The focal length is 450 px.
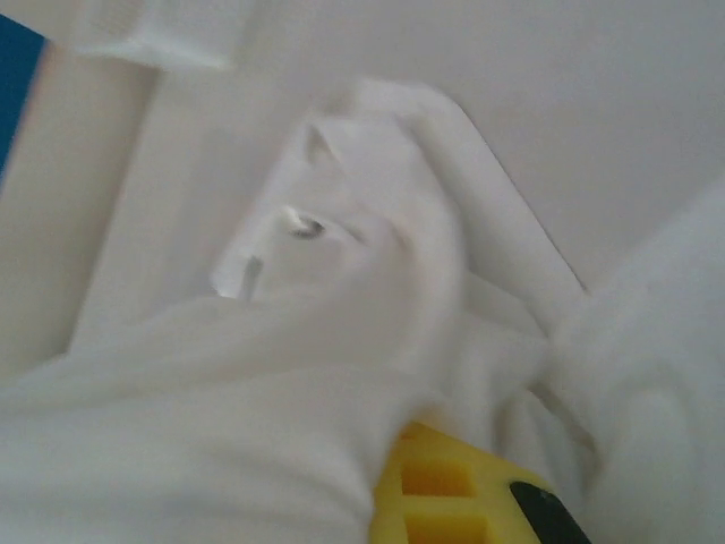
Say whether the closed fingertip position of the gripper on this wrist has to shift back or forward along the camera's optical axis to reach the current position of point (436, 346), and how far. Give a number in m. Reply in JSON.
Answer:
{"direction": "forward", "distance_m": 0.071}

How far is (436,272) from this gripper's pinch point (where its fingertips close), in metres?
0.12

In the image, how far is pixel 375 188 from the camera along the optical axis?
26.9 centimetres

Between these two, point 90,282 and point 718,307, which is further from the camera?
point 90,282

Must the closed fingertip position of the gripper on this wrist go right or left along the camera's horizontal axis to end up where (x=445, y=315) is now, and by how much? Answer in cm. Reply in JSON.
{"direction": "right", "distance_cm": 3.2}

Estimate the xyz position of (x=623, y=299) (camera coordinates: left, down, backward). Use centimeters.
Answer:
(-10.7, 1.1, -18.0)

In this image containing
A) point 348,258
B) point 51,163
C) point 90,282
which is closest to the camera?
point 348,258

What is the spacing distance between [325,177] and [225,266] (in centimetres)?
13.5

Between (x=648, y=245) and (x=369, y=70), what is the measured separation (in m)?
0.23

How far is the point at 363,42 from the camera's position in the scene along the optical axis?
1.110 ft

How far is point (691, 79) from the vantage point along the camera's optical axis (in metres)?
0.18

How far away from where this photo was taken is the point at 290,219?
0.31m

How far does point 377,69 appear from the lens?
1.049 feet

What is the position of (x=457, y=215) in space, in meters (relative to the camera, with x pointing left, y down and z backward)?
(-0.049, -0.029, -0.227)

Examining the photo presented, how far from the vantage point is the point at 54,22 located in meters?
0.61

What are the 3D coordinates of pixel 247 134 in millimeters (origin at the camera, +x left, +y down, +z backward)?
(109, -133, -429)

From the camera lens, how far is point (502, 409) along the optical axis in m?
0.17

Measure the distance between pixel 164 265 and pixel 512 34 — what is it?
1.328ft

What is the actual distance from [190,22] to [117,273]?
33.4 cm

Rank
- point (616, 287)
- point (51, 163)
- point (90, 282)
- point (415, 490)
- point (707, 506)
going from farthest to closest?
point (90, 282)
point (51, 163)
point (616, 287)
point (707, 506)
point (415, 490)

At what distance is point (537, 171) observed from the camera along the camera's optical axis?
220 mm

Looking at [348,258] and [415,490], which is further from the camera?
[348,258]

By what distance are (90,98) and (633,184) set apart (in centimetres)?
72.2

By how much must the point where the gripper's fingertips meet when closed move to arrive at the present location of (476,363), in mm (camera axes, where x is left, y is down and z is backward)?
(-43, 1, -74)

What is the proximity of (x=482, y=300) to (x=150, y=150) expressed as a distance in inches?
22.05

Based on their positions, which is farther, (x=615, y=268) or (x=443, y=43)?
(x=443, y=43)

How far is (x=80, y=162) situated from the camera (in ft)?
2.15
